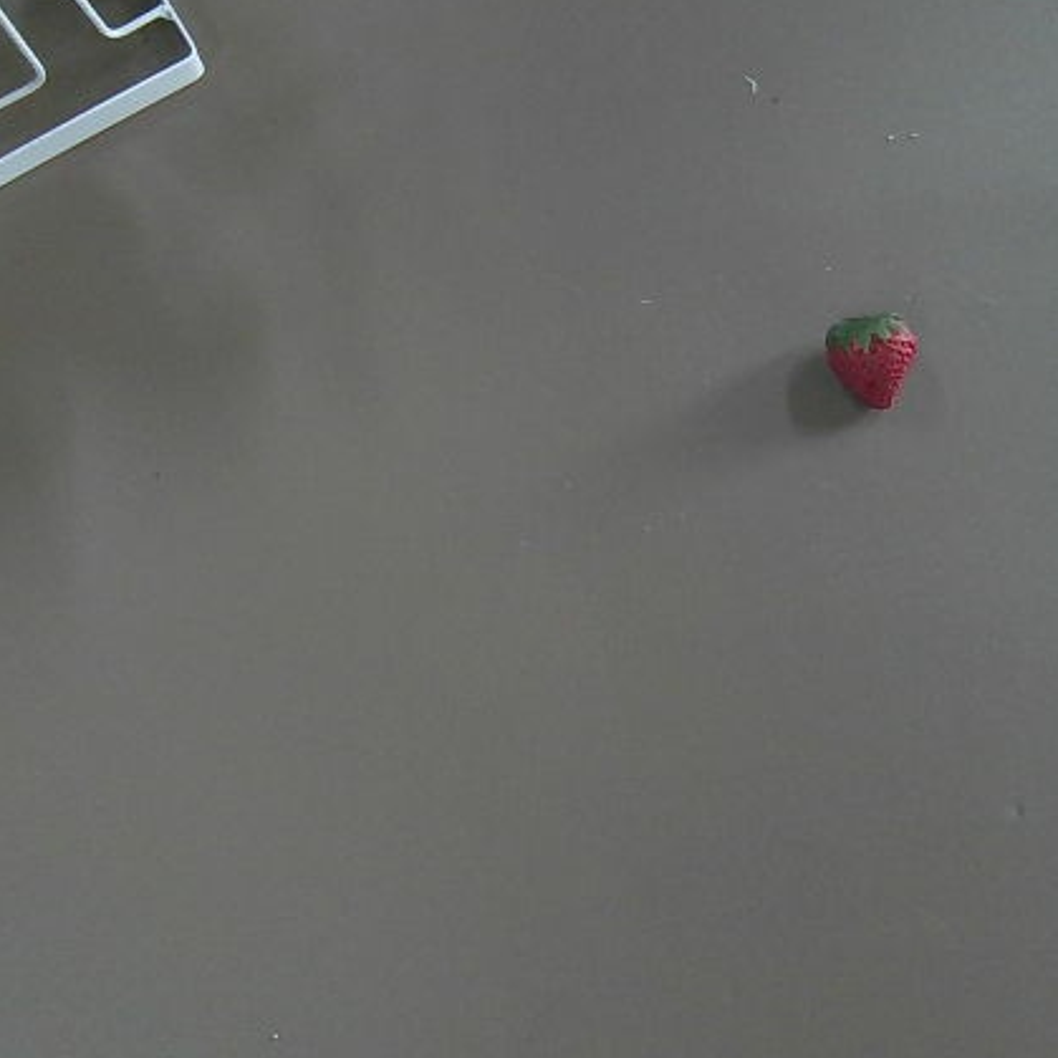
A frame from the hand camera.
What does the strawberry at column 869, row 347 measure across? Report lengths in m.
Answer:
0.032 meters
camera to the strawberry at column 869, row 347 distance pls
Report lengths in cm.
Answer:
43.3 centimeters
